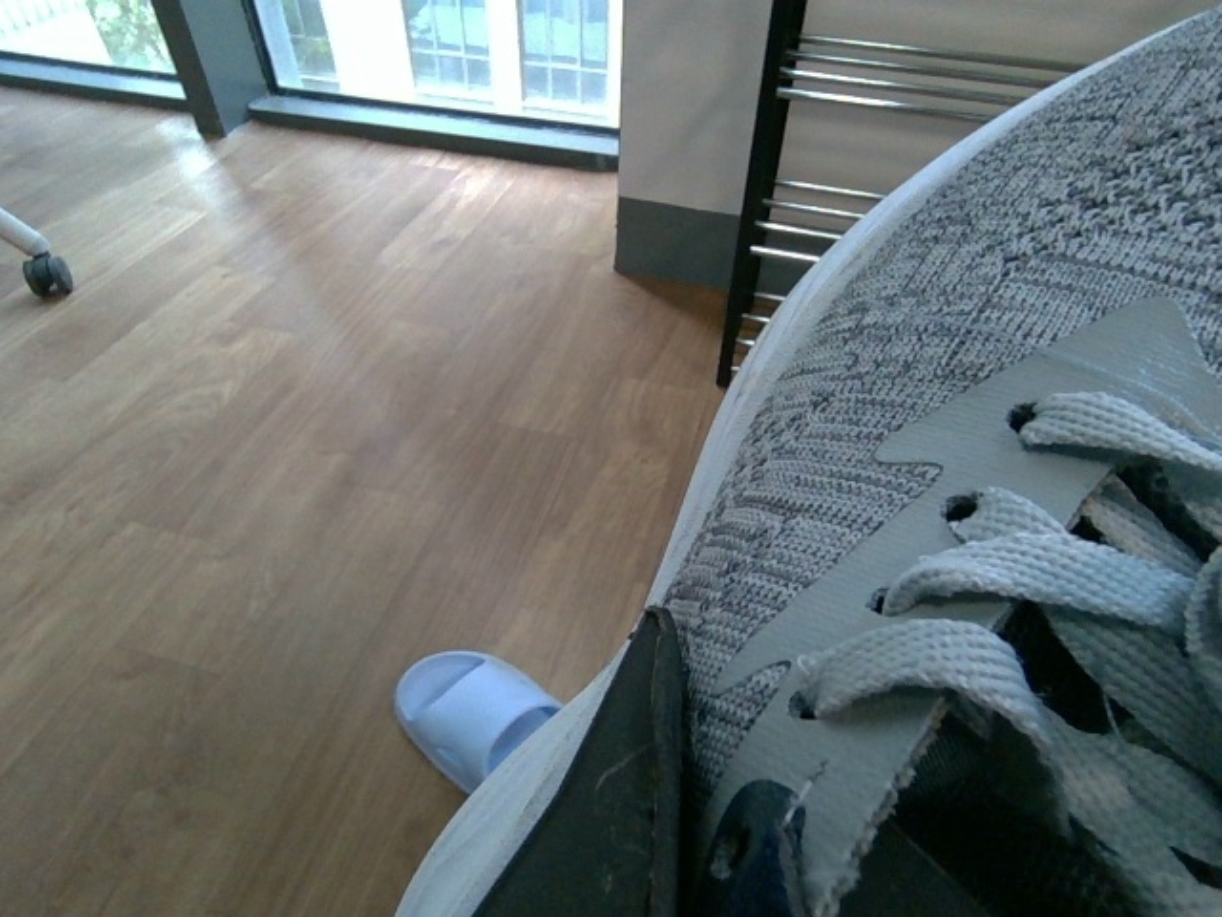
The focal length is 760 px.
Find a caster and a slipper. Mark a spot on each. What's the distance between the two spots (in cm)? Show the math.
Caster: at (48, 276), depth: about 105.1 cm
Slipper: at (468, 707), depth: about 57.8 cm
Offset across the image: about 81.1 cm
Depth offset = 105.1 - 57.8 = 47.3 cm
Total distance = sqrt(offset across the image^2 + depth offset^2) = sqrt(81.1^2 + 47.3^2) = 93.9 cm
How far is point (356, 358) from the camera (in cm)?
94.9
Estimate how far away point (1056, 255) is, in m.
0.100
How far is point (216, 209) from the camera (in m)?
1.233
